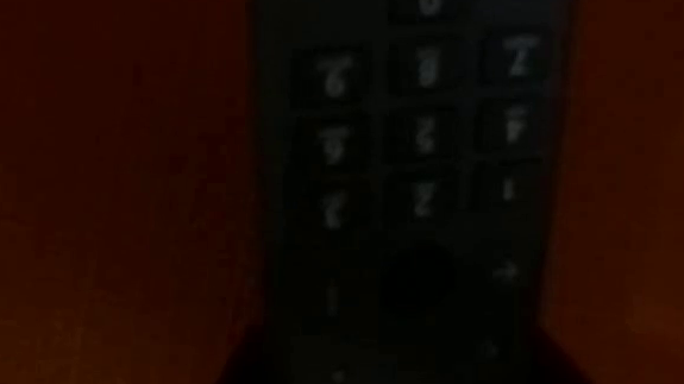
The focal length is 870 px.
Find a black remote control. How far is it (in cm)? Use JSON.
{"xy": [422, 164], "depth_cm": 12.4}
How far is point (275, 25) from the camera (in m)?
0.113
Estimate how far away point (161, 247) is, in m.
0.185
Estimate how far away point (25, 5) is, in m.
0.181
